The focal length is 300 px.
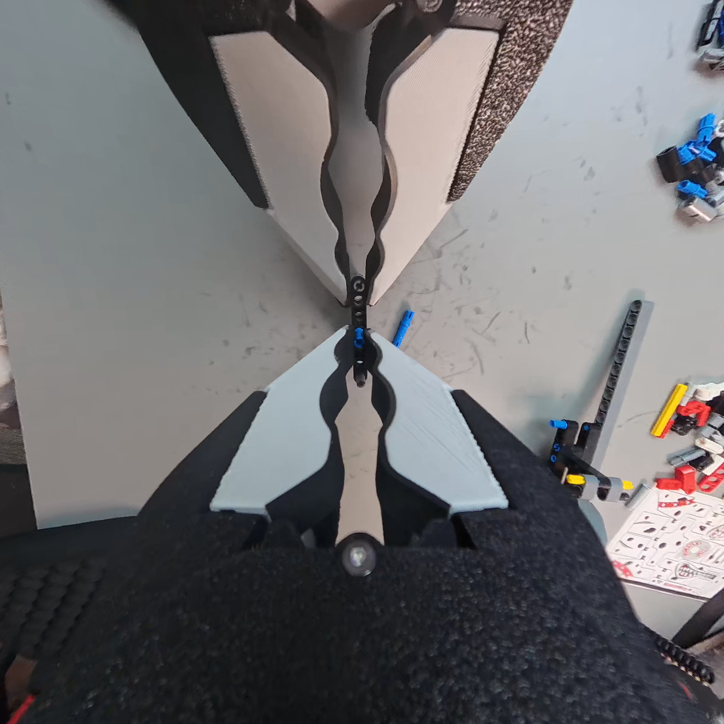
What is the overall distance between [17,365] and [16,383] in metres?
0.013

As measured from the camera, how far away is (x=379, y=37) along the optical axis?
0.268ft

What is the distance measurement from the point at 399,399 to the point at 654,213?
0.193 meters

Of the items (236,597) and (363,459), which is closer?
(236,597)

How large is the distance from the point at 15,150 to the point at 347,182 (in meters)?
0.160

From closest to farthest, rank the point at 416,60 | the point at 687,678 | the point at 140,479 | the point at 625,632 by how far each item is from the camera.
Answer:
the point at 625,632
the point at 416,60
the point at 140,479
the point at 687,678

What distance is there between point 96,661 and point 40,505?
0.874ft

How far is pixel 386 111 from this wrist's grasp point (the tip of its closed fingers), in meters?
0.089

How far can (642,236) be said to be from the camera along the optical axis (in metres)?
0.173

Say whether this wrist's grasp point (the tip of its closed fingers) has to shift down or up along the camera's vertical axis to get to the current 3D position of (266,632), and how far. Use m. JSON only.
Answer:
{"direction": "down", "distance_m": 0.053}

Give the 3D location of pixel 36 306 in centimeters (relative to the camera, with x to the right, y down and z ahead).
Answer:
(-18.4, -3.2, 17.1)

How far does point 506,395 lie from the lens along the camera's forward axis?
20.5 cm

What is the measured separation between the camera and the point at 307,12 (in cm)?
8.1

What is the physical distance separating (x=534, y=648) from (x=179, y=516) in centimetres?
6.4

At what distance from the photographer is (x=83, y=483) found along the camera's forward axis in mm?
213

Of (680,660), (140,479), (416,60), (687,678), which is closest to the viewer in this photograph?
(416,60)

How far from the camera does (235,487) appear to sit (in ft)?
0.219

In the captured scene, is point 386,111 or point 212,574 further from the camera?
point 386,111

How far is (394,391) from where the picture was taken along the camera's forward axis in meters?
0.096

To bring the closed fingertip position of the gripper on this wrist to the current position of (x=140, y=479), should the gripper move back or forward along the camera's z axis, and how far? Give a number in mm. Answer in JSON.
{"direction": "forward", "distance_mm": 62}

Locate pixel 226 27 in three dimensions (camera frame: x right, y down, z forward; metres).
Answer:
(-0.029, -0.072, 0.066)

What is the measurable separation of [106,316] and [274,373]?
3.92 inches

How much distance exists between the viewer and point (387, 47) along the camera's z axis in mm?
78

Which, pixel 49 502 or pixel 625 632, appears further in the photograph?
pixel 49 502

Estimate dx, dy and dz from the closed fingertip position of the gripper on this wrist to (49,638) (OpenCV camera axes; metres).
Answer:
(-0.245, 0.232, 0.086)

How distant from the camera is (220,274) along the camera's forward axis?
0.171 m

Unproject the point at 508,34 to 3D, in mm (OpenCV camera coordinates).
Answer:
(33, -74, 69)
